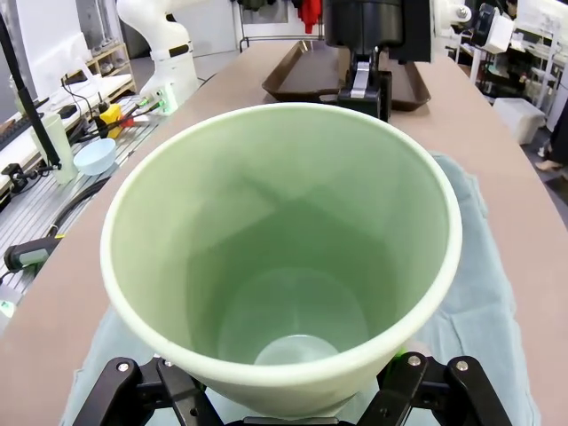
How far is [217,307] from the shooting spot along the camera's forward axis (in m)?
0.14

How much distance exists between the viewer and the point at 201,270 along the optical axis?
12.7cm

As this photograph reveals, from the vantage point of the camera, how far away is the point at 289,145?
11.9cm

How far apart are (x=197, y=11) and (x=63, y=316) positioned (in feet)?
14.49

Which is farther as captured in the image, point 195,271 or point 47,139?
point 47,139

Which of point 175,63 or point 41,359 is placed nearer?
point 41,359

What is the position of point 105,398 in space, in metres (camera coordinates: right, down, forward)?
(-0.054, 0.052, 0.074)

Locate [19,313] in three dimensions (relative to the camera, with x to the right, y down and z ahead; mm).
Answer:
(-280, 97, 241)

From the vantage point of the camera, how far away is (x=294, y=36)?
3782 millimetres

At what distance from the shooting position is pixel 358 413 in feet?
0.58

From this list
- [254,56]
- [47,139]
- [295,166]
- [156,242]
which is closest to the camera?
[156,242]

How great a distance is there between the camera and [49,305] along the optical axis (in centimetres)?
25.0

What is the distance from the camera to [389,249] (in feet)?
0.38

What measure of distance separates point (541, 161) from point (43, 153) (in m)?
2.81

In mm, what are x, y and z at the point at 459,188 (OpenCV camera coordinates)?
(178, -33, 300)

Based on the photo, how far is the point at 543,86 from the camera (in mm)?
2080

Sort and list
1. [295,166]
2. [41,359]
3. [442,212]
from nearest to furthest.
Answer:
[442,212] → [295,166] → [41,359]

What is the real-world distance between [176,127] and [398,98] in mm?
377

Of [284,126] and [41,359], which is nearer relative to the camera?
[284,126]

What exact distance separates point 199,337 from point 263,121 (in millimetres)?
88

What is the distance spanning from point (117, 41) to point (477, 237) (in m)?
3.69

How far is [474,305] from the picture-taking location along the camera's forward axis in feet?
0.69

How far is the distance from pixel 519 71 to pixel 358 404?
10.067 feet
